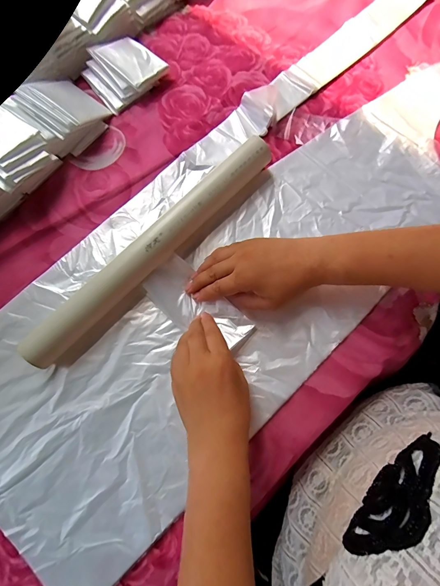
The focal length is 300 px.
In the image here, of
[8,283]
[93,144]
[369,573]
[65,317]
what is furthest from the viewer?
[93,144]

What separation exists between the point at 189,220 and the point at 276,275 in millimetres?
119

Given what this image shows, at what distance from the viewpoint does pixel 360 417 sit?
35.5 cm

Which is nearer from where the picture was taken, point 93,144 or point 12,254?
point 12,254

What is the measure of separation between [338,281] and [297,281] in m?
0.040

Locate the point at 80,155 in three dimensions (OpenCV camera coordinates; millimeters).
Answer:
(-190, -187, 405)

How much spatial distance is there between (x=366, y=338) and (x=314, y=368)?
2.70 inches

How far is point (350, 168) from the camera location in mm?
383

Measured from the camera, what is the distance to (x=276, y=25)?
1.431ft

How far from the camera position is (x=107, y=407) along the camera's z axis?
326 millimetres

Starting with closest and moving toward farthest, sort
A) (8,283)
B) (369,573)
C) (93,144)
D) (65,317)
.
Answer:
1. (369,573)
2. (65,317)
3. (8,283)
4. (93,144)

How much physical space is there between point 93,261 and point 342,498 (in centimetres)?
37.1

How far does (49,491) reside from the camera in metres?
0.304

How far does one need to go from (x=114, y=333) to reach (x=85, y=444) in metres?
0.120

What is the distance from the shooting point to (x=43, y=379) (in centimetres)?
33.5

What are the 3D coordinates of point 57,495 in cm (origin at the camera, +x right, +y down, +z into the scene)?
(-16.5, 20.6, 30.3)

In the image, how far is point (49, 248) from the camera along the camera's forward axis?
37.3 cm

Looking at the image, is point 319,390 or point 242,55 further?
point 242,55

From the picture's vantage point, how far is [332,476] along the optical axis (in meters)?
0.327

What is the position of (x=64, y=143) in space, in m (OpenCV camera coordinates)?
(-0.198, -0.191, 0.379)

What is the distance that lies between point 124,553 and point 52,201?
403mm

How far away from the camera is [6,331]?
0.344 meters

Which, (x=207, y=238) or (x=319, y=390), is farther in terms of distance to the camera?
(x=207, y=238)
